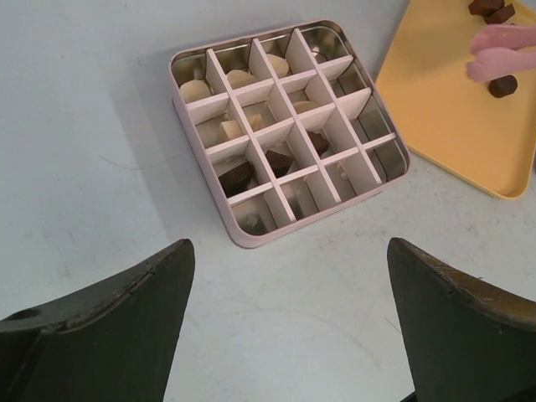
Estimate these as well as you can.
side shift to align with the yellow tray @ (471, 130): 22.3 centimetres to the right.
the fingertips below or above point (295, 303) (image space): Above.
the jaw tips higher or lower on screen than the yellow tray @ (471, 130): Lower.
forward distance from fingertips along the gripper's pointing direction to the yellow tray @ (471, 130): 27.0 centimetres.
